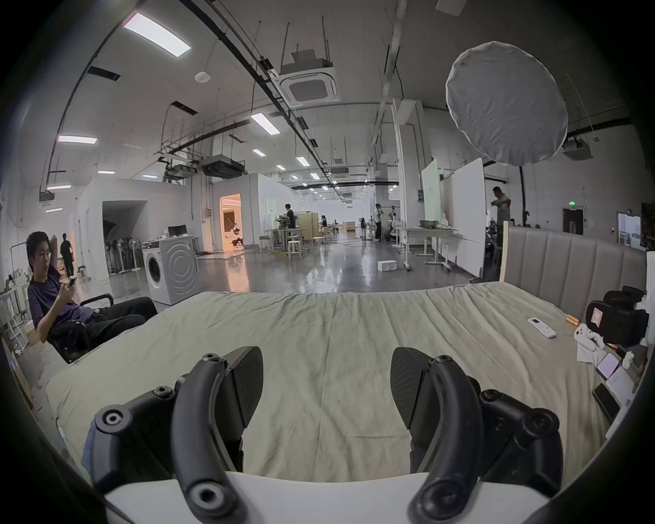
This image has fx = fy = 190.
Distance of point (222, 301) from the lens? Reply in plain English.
Roughly 0.95m from the viewpoint.
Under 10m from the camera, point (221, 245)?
yes
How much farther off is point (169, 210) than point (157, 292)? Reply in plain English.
Estimated 3.49m.
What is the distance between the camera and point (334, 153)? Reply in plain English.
I'd say 7.44m.
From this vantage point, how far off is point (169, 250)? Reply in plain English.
1.87m or so.
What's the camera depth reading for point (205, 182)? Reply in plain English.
6.25m.
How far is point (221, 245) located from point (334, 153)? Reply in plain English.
~5.97m
